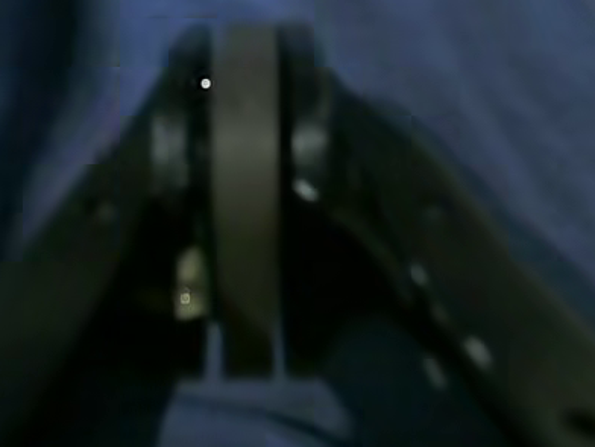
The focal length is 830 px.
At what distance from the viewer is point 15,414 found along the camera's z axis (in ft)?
0.196

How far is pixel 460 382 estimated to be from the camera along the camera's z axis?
2.65 inches

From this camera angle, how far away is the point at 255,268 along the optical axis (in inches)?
3.74

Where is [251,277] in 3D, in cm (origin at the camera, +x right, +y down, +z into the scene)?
(-0.5, 0.6, 9.5)

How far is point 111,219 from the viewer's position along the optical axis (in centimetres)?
8.2

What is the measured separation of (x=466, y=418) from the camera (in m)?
0.068

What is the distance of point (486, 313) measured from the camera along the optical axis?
6.9 cm

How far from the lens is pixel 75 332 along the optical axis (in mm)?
68

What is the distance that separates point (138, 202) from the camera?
0.274 ft

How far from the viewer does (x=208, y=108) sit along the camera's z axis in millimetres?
97
